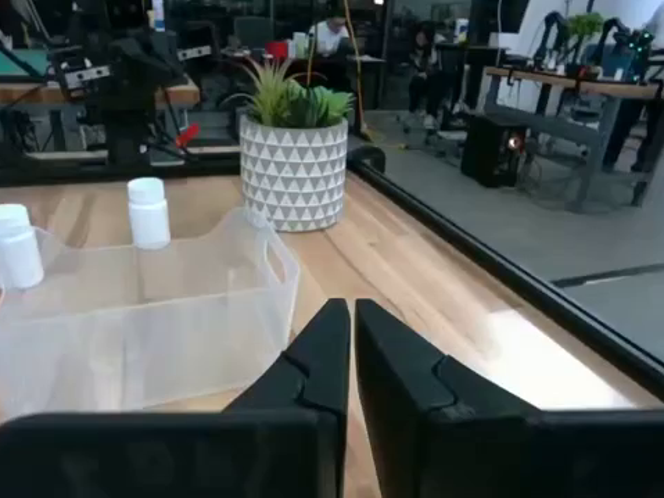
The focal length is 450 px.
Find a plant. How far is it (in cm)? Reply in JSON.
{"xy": [287, 107], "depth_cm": 50.4}
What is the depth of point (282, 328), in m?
0.297
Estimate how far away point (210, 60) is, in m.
0.560
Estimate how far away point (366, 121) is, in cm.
452.8
